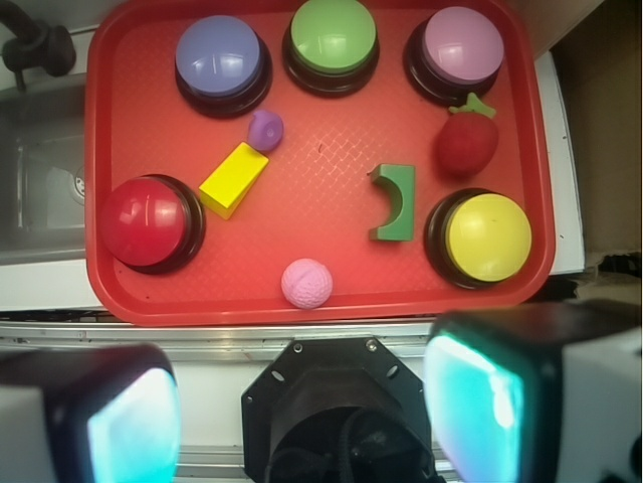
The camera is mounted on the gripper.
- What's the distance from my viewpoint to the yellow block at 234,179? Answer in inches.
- approximately 11.3in
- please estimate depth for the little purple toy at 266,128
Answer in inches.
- approximately 11.0in
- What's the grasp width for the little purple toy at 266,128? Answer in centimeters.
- approximately 2.9cm
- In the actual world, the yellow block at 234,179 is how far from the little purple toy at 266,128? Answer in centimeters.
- approximately 5.2cm
